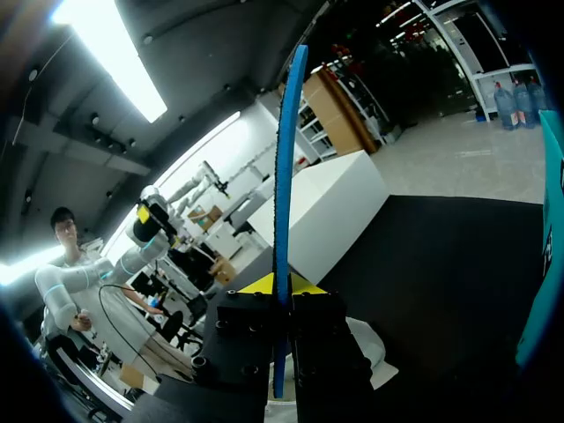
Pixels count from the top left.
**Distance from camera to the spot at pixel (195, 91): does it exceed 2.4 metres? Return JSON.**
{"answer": true}

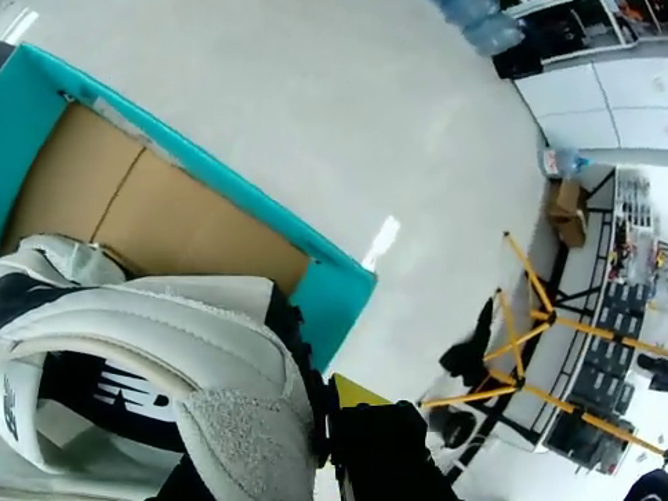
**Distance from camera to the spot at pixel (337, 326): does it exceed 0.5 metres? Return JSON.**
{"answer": false}

